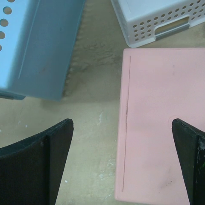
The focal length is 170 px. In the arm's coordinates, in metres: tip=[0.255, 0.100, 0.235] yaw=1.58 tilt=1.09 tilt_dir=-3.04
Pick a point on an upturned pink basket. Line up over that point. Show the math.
Upturned pink basket: pixel (176, 106)
Spot straight below the gripper: (136, 129)
Error right in the picture: about 0.067 m
Error up in the picture: about 0.036 m
Picture right, in the arm's axes = (cos(yaw), sin(yaw)) = (cos(1.58), sin(1.58)) = (-0.009, 1.000)
Picture up, in the arm's axes = (-sin(yaw), cos(yaw)) = (-1.000, -0.009)
Move = error right * picture right + error up * picture up = 0.067 * (-0.009, 1.000) + 0.036 * (-1.000, -0.009) = (-0.037, 0.067) m
Target = tip + move = (0.255, 0.100) + (-0.037, 0.067) = (0.218, 0.167) m
Length of the move = sqrt((-0.037)^2 + 0.067^2) = 0.077 m
Lined up before the move (within 0.02 m)? 0.077 >= 0.02, so no
